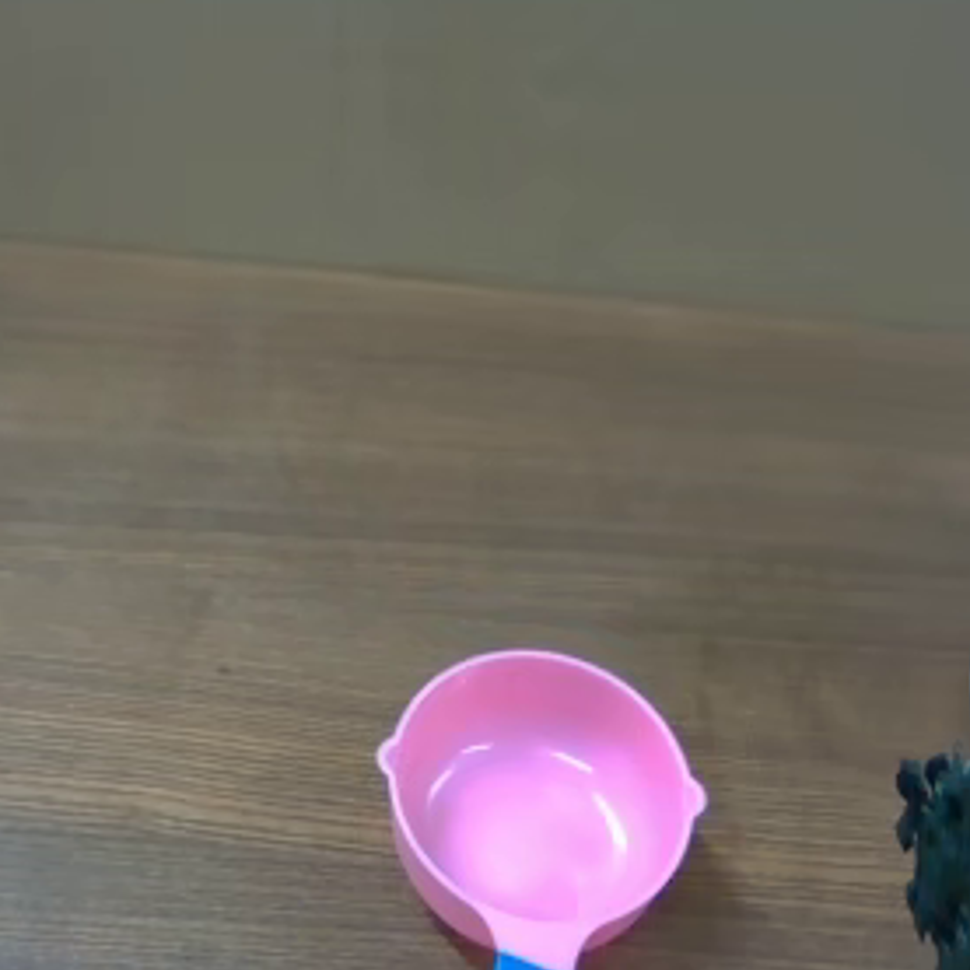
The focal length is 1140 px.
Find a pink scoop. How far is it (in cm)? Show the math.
Location: (544, 793)
Opposite edges: (422, 895), (687, 768)
Apparent span = √((687 − 422)² + (895 − 768)²) = 294 px
Physical span ≈ 7.2 cm
Depth = focal length × physical span ÷ apparent span = 1140 × 7.2 ÷ 294 = 27.9 cm
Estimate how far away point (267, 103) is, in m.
0.587
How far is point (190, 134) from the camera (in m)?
0.598
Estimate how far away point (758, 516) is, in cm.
44.8
